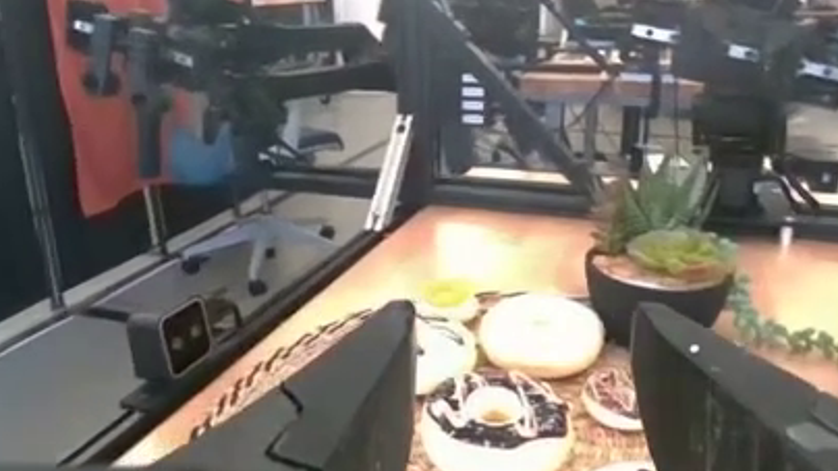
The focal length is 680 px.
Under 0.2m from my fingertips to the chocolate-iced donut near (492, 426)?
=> no
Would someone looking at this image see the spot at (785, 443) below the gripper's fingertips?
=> yes
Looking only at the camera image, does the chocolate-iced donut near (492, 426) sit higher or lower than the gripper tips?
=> lower
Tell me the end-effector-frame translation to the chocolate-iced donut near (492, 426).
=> right 0.010m, down 0.158m, forward 0.193m
